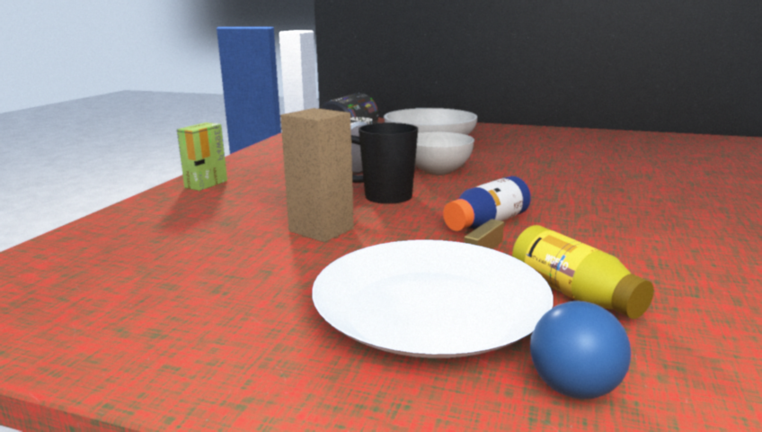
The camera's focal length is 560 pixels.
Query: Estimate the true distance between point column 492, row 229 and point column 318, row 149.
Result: 0.18 m
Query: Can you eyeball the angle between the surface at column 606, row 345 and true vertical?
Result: 39 degrees
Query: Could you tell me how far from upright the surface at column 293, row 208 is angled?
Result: 0 degrees
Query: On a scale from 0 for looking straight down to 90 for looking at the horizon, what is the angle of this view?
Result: 70 degrees
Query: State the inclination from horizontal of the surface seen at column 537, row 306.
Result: 38 degrees
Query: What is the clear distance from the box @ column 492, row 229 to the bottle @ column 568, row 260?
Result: 0.04 m
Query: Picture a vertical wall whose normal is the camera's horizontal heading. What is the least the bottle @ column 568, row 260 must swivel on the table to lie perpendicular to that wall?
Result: 31 degrees
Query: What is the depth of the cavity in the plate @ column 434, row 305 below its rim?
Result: 0.02 m
